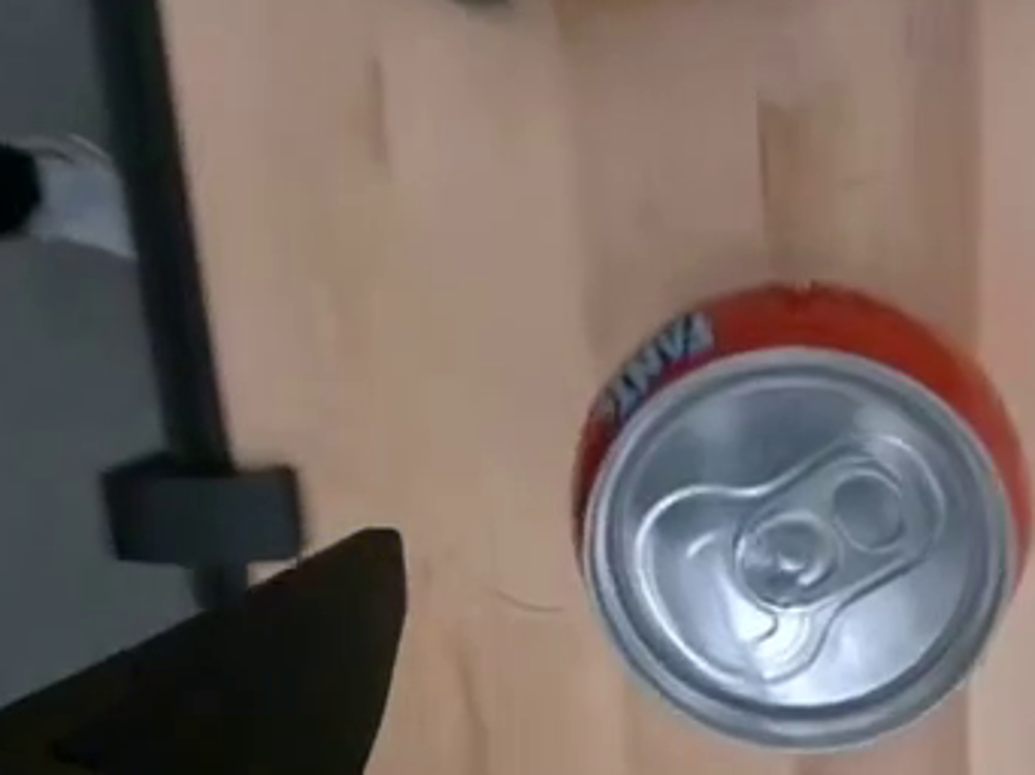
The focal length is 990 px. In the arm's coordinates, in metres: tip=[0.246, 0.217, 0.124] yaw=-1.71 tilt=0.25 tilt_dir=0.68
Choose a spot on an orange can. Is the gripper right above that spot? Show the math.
Orange can: pixel (797, 546)
Going straight down, the gripper lands at: (756, 528)
Error right in the picture ≈ 0.004 m
Error up in the picture ≈ -0.001 m
Picture right, in the arm's axes = (cos(yaw), sin(yaw)) = (cos(-1.71), sin(-1.71)) = (-0.139, -0.990)
Picture up, in the arm's axes = (-sin(yaw), cos(yaw)) = (0.990, -0.139)
Move = error right · picture right + error up · picture up = 0.004 · (-0.139, -0.990) + (-0.001) · (0.990, -0.139) = (-0.002, -0.004) m
New position = tip + move = (0.246, 0.217) + (-0.002, -0.004) = (0.244, 0.213) m
Length of the move = √((-0.002)² + (-0.004)²) = 0.004 m
Lined up (within 0.02 m)? 0.004 < 0.02, so yes
